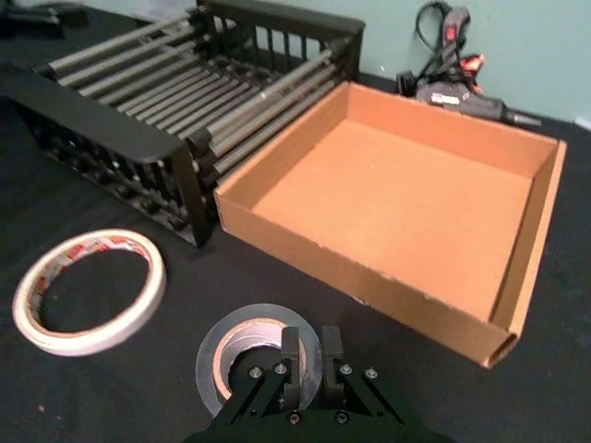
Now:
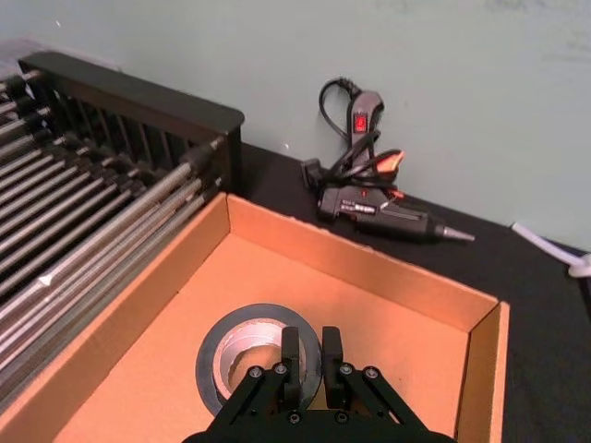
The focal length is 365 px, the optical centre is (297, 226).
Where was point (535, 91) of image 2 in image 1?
out of view
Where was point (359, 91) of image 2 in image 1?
[450, 9]
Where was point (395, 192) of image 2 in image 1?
[476, 87]
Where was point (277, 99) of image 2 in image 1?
[380, 25]
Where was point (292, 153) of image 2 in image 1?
[386, 74]
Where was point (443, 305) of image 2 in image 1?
[513, 156]
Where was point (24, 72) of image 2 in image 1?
[198, 5]
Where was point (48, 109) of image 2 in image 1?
[209, 36]
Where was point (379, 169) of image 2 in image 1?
[464, 67]
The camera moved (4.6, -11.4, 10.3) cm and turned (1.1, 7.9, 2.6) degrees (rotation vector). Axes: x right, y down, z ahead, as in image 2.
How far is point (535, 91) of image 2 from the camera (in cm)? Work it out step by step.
Same point in image 1: out of view, so can't triangulate
Estimated depth ≈ 23.9 cm
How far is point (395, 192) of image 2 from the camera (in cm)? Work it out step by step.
Same point in image 1: (476, 87)
Lens distortion: small
Without the rotation = (476, 87) rotated by (-1.1, -7.9, -2.6) degrees = (410, 96)
Disparity in y = 96 - 192 = -96 px
Pixels from centre = 96 - 226 = -130 px
Depth = (focal length * move down - pixels from centre * move ahead) / disparity = (365 * (-11.4) - (-130) * 10.3) / (-96) = (-4161 - (-1339)) / (-96) = -2822 / (-96) = 29.4 cm
